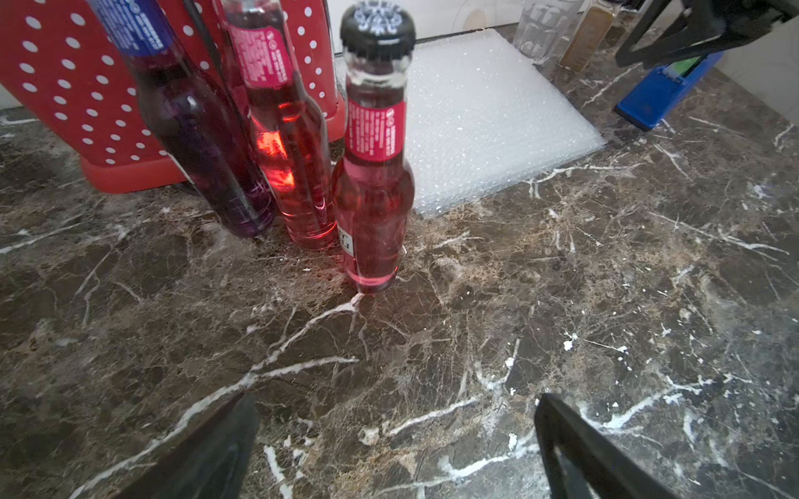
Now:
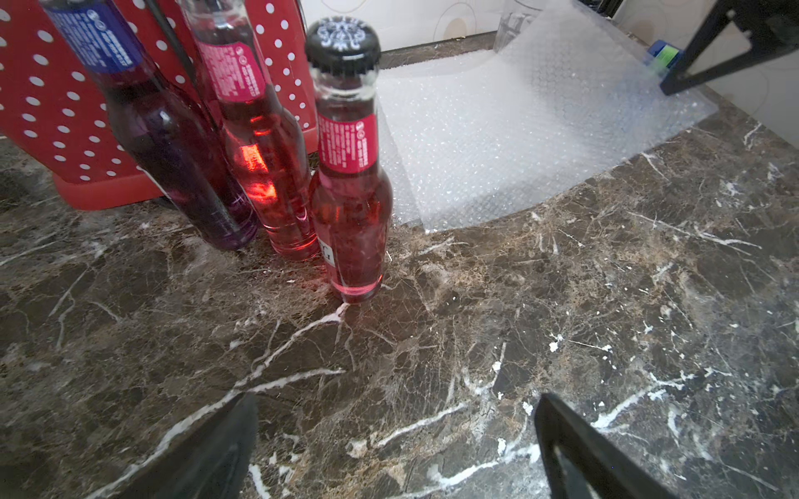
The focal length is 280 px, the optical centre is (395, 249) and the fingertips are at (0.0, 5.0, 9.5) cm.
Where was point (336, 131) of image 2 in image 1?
[366, 117]
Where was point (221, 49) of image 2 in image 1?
[252, 33]
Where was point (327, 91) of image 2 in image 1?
[359, 76]
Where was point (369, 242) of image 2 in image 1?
[390, 232]
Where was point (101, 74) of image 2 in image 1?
[134, 57]
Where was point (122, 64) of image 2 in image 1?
[154, 47]
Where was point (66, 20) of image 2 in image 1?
[103, 3]
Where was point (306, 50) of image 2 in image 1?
[342, 34]
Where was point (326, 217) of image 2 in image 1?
[348, 206]
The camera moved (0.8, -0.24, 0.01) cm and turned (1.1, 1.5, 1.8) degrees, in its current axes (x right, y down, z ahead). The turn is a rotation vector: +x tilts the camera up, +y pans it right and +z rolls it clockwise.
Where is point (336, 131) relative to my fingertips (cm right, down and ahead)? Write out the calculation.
Match in image 1: (366, 117)
Lens distortion: small
Corrected for the turn = (366, 117) rotated by (-1.1, -1.5, -1.8) degrees = (355, 124)
Disparity in x = 355 − 336 = 19 px
Pixels from centre = 355 − 395 = -40 px
Depth = (focal length × move right − pixels from centre × move ahead) / disparity = (280 × 0.8 − (-40) × 0.01) / 19 = (224 − (-0.4)) / 19 = 224.4 / 19 = 11.8 cm
Right of the camera ≈ -2.5 cm
Down from the camera ≈ -4.7 cm
Offset = (right, down, depth) − fingertips = (-2.5, -4.7, 11.8) − (0.0, 5.0, 9.5) = (-2.5, -9.7, 2.3) cm
Would the fingertips close on that exact spot? no
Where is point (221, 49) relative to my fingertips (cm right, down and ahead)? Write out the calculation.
Match in image 1: (252, 33)
Lens distortion: small
Corrected for the turn = (252, 33) rotated by (-1.1, -1.5, -1.8) degrees = (238, 43)
Disparity in x = 238 − 221 = 17 px
Pixels from centre = 238 − 395 = -157 px
Depth = (focal length × move right − pixels from centre × move ahead) / disparity = (280 × 0.8 − (-157) × 0.01) / 17 = (224 − (-1.57)) / 17 = 225.57 / 17 = 13.3 cm
Right of the camera ≈ -8.3 cm
Down from the camera ≈ -8.9 cm
Offset = (right, down, depth) − fingertips = (-8.3, -8.9, 13.3) − (0.0, 5.0, 9.5) = (-8.3, -13.9, 3.8) cm
Would the fingertips close on that exact spot? no
